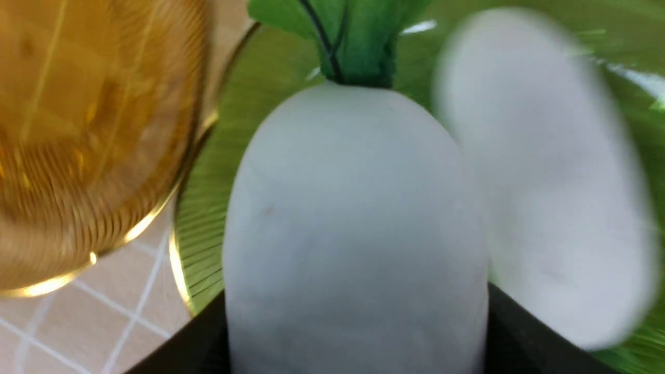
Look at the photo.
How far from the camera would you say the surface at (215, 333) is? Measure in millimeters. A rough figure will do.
approx. 91 millimeters
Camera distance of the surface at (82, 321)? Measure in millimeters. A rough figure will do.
approx. 261 millimeters
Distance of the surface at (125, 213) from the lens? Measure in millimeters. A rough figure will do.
approx. 236 millimeters
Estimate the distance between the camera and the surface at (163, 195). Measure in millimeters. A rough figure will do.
approx. 231 millimeters
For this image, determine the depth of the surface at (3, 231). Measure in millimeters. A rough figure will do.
approx. 258 millimeters
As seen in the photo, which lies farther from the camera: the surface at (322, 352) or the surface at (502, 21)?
the surface at (502, 21)
